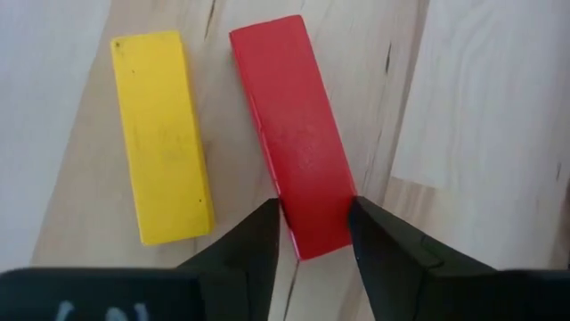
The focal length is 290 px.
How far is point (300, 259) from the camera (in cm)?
9.7
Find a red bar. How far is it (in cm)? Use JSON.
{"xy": [298, 134], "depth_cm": 9.5}
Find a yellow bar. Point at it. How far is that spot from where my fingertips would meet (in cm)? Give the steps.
Where the fingertips would meet: pixel (315, 211), depth ≈ 10.9 cm
Yellow bar: pixel (161, 134), depth ≈ 9.0 cm
Ahead = object depth - fingertip depth = 9.0 - 10.9 = -1.9 cm
Right of the fingertips ≈ -5.0 cm
Down from the fingertips ≈ -2.7 cm
Total distance = sqrt(ahead^2 + right^2 + down^2) = sqrt((-1.9)^2 + (-5.0)^2 + (-2.7)^2) = 6.0 cm
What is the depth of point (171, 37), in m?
0.092
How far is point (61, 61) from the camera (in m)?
0.099
